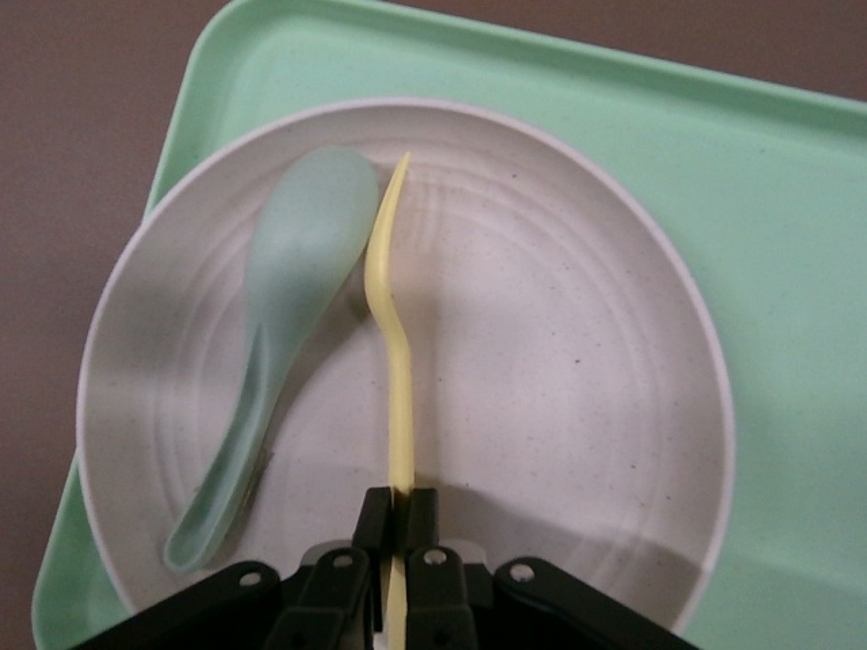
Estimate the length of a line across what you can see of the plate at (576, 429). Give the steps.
True span ~ 18.8 cm
Edges: (86, 347), (725, 370)
Span in the image = sqrt((725 - 86)**2 + (370 - 347)**2) = 639 px
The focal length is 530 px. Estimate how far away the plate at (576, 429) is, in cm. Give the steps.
Depth = focal length * true span / span in the image = 530 * 18.8 / 639 = 15.6 cm
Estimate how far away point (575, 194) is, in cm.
15.0
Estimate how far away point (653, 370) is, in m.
0.16
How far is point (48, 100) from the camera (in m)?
0.21
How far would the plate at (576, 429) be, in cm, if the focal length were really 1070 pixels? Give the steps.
Depth = focal length * true span / span in the image = 1070 * 18.8 / 639 = 31.5 cm
